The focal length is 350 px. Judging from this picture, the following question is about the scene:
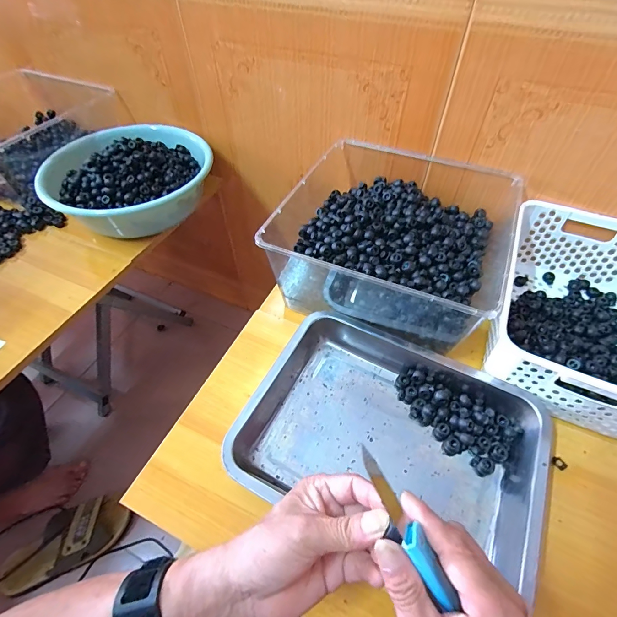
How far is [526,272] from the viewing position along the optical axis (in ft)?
1.937

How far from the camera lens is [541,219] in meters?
0.538

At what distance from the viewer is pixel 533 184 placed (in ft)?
1.711

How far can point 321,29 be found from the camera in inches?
19.52

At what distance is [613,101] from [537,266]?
0.810 feet

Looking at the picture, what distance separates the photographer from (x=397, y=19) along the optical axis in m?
0.454

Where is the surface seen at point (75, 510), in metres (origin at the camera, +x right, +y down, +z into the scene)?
(-0.491, 0.425, 0.736)

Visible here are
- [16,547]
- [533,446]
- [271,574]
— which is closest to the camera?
[271,574]

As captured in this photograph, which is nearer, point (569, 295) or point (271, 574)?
point (271, 574)

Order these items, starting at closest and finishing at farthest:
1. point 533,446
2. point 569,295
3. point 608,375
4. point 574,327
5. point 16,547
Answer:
1. point 533,446
2. point 608,375
3. point 574,327
4. point 569,295
5. point 16,547

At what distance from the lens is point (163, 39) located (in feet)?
2.034

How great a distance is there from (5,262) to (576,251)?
947mm

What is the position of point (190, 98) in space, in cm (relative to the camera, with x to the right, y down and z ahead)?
(-22.9, -40.8, 68.1)

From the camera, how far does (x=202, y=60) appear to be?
0.619 meters

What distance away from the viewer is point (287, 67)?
55.7 cm

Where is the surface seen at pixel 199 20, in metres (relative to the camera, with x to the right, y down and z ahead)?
(-0.178, -0.471, 0.571)

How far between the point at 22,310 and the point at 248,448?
0.434 m

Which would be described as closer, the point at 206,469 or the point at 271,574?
the point at 271,574

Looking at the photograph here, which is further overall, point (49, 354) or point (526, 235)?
point (49, 354)

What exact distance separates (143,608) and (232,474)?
12.3 cm

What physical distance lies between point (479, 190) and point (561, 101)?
14.6 centimetres

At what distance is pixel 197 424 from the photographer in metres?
0.432

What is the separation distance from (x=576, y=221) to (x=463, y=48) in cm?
29.8
